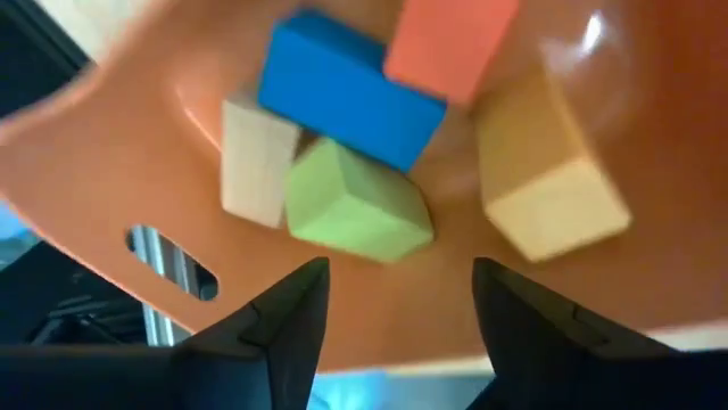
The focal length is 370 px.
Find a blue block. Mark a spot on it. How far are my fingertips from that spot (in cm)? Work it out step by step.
Where the fingertips would meet: pixel (401, 270), depth ≈ 10.9 cm
Blue block: pixel (327, 89), depth ≈ 12.3 cm
Forward = object depth - fingertip depth = 12.3 - 10.9 = 1.4 cm
Right of the fingertips ≈ -2.3 cm
Down from the fingertips ≈ -5.8 cm
Total distance = √(forward² + right² + down²) = √(1.4² + (-2.3)² + (-5.8)²) = 6.4 cm
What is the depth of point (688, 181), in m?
0.109
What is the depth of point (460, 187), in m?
0.174
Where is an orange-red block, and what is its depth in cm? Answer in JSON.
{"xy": [451, 32], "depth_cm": 9.8}
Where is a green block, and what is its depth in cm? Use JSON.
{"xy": [355, 204], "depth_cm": 13.5}
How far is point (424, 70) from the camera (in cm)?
10.7
